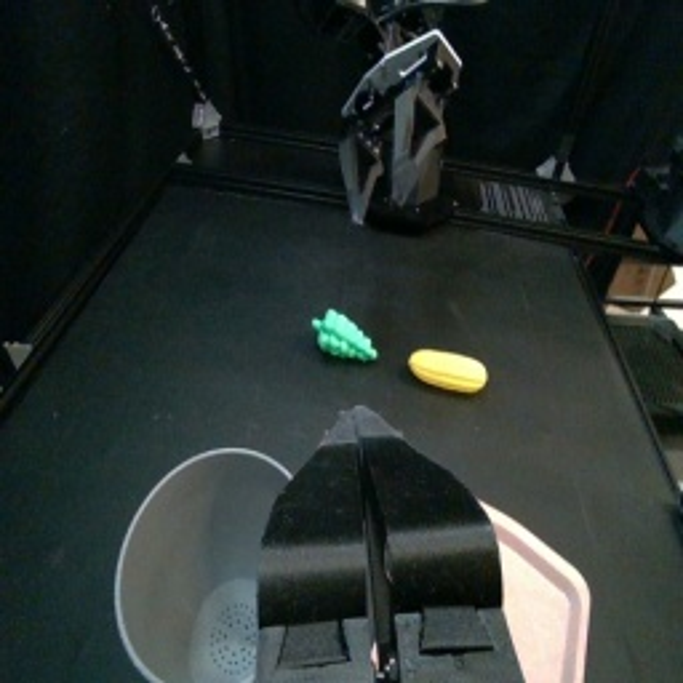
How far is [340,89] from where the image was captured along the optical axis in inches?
36.62

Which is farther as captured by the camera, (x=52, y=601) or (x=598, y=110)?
(x=598, y=110)

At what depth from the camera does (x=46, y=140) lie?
0.545 metres

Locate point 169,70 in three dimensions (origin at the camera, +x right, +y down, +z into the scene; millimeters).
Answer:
(-337, -395, 810)

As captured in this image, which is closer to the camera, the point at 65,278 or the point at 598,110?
the point at 65,278

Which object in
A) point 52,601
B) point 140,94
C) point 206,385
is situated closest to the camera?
point 52,601

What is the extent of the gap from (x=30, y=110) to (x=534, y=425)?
0.687m

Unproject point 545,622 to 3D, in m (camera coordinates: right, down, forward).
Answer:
(0.179, 0.186, 0.363)

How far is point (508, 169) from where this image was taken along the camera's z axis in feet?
3.054

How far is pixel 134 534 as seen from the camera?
0.278 meters

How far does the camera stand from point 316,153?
3.033ft

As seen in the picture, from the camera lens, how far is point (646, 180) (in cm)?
89.1

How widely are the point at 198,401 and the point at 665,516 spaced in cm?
51.7

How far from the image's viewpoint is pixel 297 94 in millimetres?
950

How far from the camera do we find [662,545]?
41.3 cm

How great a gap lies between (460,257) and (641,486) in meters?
0.363

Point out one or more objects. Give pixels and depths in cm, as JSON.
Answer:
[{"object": "grey cup", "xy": [201, 561], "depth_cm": 33.7}]

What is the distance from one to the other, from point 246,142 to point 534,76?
0.634 meters
